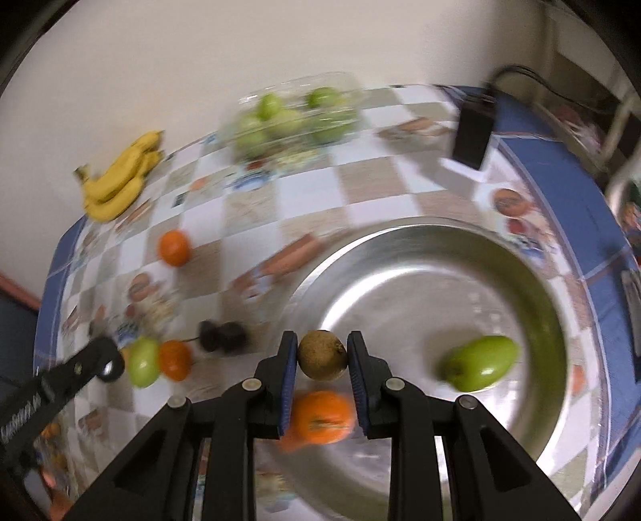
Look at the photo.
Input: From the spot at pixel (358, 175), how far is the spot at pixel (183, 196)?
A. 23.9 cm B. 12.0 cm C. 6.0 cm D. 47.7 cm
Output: A
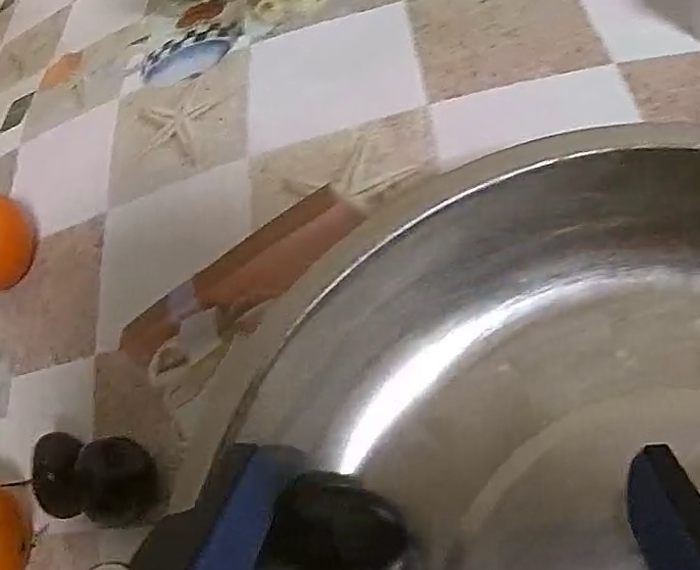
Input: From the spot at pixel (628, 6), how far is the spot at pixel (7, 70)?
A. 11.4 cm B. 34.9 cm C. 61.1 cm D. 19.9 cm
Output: B
